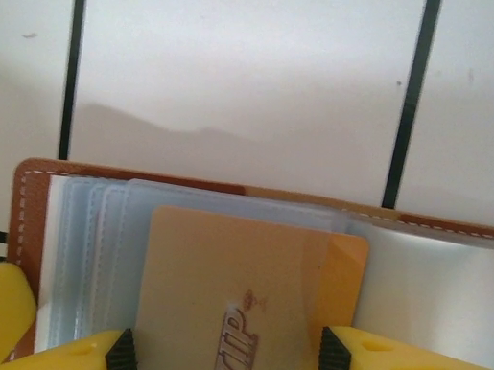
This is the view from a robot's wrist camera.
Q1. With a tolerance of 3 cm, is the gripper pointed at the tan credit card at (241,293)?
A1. yes

